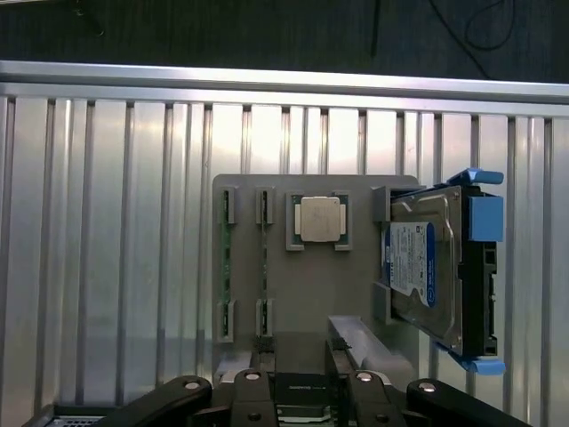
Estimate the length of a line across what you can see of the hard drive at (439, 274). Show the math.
Actual size ≈ 10.4 cm
Edge pixels: (436, 342), (444, 186)
Size in the image = √((444 − 436)² + (342 − 186)²) = 156 px
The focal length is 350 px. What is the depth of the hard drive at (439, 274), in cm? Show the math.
Depth = focal length × actual size ÷ size in the image = 350 × 10.4 ÷ 156 = 23.3 cm
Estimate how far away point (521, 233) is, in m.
0.366
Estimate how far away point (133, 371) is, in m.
0.348
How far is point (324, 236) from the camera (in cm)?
33.6
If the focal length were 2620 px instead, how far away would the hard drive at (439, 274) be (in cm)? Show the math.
Depth = focal length × actual size ÷ size in the image = 2620 × 10.4 ÷ 156 = 174.7 cm
